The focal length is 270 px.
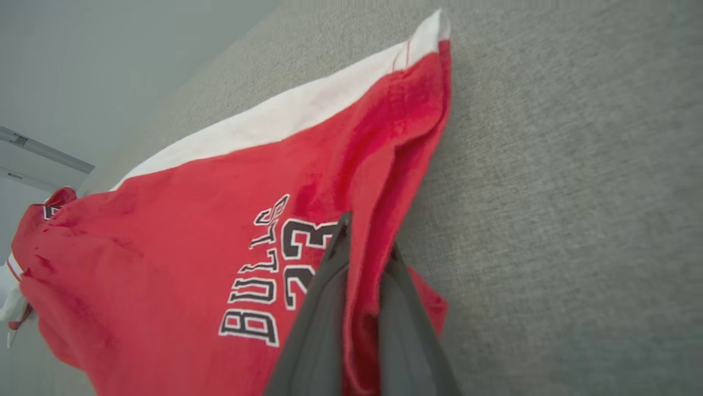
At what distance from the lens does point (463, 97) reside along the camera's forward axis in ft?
0.36

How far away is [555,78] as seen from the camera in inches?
3.72

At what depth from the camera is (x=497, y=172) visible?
9.3 centimetres

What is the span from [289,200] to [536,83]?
10.4 centimetres

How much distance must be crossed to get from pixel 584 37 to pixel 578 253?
8.0 cm

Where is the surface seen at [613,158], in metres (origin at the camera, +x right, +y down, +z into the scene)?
(0.078, -0.011, 0.077)

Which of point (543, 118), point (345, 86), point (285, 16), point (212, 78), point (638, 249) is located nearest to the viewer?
point (638, 249)

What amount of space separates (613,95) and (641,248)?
49 mm

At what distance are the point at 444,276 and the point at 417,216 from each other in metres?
0.02

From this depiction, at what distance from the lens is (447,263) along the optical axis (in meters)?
0.09

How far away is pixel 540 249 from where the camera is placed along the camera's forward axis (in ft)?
0.26

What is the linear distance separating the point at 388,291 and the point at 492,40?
114mm

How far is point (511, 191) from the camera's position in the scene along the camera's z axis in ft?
0.29

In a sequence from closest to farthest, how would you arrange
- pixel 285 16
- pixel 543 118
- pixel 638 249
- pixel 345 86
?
pixel 638 249 → pixel 543 118 → pixel 345 86 → pixel 285 16

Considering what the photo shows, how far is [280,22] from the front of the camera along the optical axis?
0.820ft

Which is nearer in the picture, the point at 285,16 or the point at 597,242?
the point at 597,242

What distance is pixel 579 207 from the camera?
0.256 ft

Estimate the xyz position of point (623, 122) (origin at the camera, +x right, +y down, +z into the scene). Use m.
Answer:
(0.083, -0.023, 0.079)

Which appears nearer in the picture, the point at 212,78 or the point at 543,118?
the point at 543,118

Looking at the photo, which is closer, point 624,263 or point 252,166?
point 624,263

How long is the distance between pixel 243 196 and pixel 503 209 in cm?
11.5

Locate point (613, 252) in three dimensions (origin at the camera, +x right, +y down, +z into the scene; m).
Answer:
(0.071, 0.015, 0.071)

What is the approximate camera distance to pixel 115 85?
0.69m
